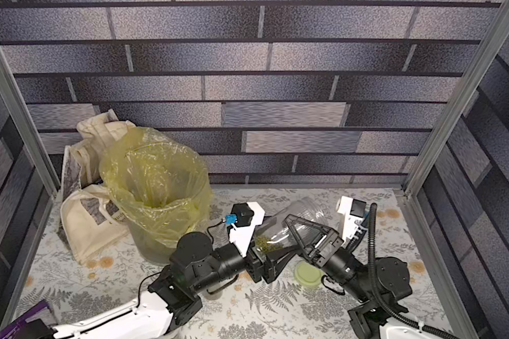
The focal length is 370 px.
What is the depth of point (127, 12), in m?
0.860
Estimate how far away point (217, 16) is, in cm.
87.2
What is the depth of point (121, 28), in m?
0.885
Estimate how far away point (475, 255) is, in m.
0.968
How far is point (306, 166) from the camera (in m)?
1.226
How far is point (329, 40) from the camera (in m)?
0.924
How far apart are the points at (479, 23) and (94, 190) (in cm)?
102.5
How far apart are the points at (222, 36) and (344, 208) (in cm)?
53.3
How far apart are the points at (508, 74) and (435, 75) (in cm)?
16.2
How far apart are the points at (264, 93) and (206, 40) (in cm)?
21.4
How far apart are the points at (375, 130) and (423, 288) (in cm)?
47.5
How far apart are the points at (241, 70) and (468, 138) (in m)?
0.634
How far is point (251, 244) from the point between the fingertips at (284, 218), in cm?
8.7
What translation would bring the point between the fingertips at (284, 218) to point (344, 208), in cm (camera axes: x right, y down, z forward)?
10.1, -1.7, -2.7
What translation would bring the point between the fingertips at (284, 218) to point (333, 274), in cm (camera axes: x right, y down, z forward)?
8.3, 10.2, -2.6
